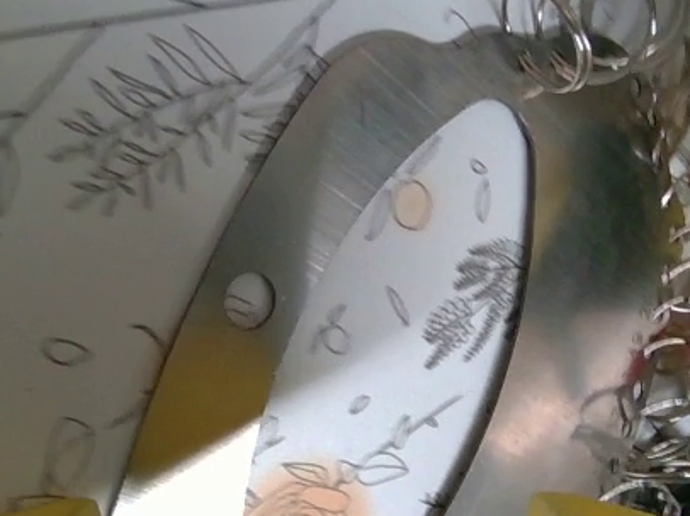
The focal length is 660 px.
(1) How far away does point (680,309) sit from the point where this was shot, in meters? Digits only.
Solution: 0.181
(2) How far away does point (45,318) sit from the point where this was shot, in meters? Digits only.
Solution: 0.086
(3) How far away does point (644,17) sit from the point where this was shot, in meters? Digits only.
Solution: 0.161
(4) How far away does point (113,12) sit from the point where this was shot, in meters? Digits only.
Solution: 0.089
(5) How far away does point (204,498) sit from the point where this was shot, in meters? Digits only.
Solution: 0.102
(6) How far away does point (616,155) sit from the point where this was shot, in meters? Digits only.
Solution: 0.159
